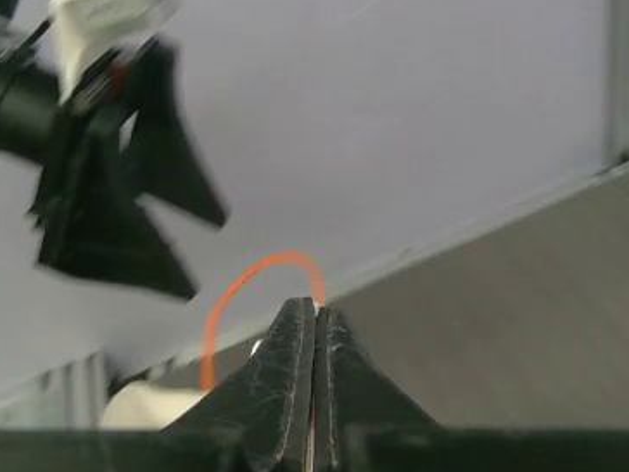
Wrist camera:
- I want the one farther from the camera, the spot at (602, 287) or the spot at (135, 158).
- the spot at (602, 287)
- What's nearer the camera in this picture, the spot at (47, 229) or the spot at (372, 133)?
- the spot at (47, 229)
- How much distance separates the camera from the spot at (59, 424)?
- about 31.0 inches
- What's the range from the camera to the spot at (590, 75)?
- about 32.2 inches
